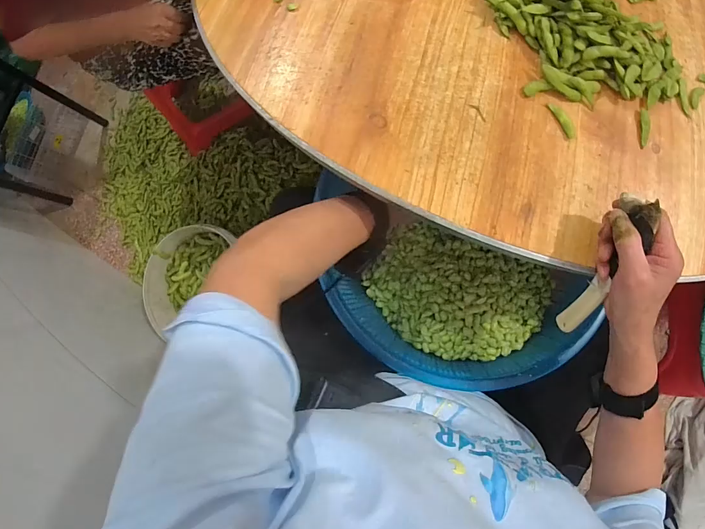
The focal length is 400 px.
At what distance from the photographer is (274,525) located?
14.7 cm

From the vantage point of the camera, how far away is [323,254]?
0.356 metres

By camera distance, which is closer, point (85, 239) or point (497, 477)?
point (497, 477)

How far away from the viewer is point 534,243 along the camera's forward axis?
0.330m

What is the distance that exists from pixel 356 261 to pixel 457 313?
0.540 feet

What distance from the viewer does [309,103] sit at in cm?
37.4

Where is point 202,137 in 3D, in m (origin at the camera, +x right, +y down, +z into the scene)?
(-0.467, -0.395, 1.115)

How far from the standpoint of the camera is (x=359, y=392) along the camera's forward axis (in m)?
0.406

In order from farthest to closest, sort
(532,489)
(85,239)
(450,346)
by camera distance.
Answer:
(85,239), (450,346), (532,489)

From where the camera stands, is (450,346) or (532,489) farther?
(450,346)

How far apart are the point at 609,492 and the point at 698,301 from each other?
0.512 m

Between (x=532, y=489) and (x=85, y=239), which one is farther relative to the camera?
(x=85, y=239)

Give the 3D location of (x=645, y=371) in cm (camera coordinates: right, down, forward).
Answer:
(25.9, 9.2, 26.9)

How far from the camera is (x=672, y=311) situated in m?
0.613

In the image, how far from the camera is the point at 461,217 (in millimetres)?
342

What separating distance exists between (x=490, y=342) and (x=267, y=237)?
34.1cm

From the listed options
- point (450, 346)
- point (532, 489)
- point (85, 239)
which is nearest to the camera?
point (532, 489)

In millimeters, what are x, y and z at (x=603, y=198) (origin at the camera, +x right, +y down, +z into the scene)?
(239, -68, 319)

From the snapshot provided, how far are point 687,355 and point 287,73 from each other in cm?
86.3

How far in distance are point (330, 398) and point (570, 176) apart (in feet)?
1.073

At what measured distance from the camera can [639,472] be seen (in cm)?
27.0

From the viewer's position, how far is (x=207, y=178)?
1110 millimetres

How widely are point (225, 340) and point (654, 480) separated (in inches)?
16.79
